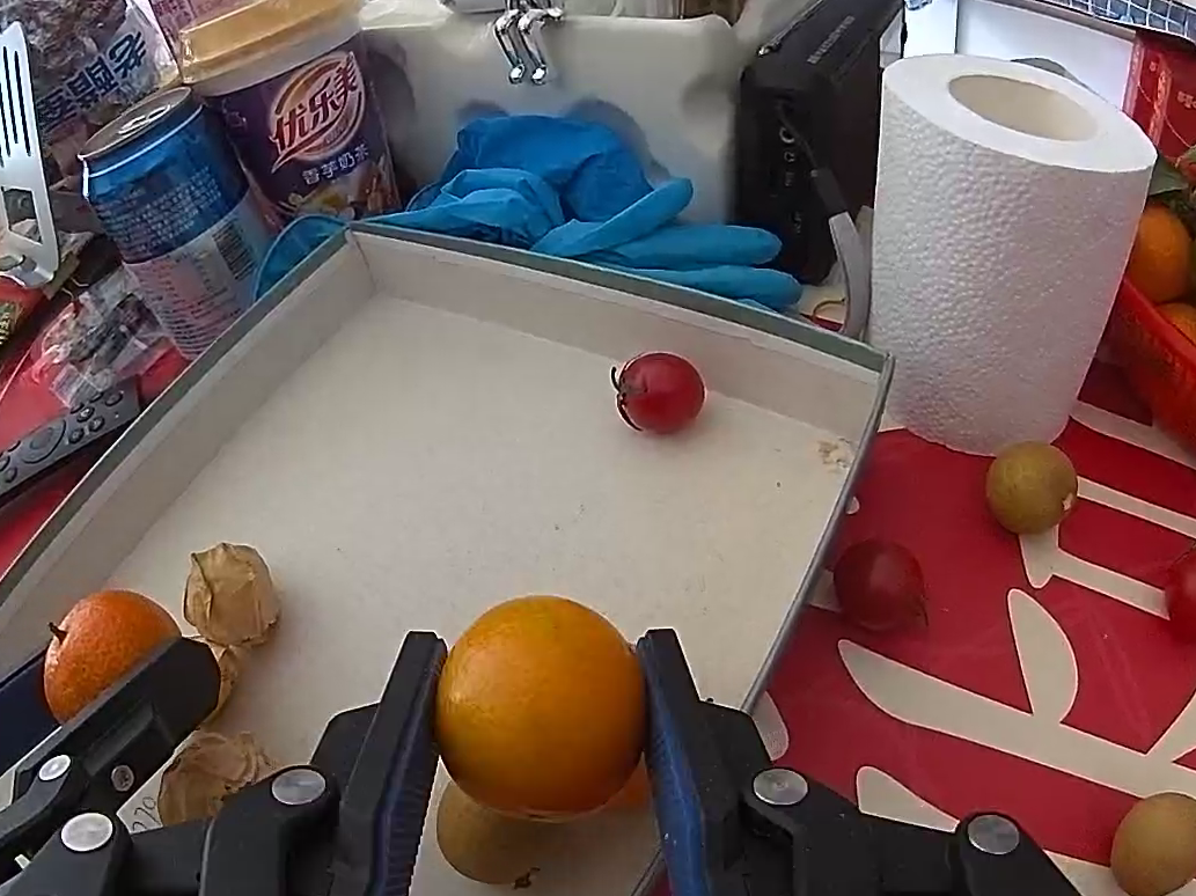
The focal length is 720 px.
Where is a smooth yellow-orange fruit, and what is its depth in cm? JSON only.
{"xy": [543, 687], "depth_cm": 9.4}
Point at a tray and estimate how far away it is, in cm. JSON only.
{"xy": [408, 425], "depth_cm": 23.5}
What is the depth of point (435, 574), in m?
0.196
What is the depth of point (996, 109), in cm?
15.3
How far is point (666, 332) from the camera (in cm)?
21.4
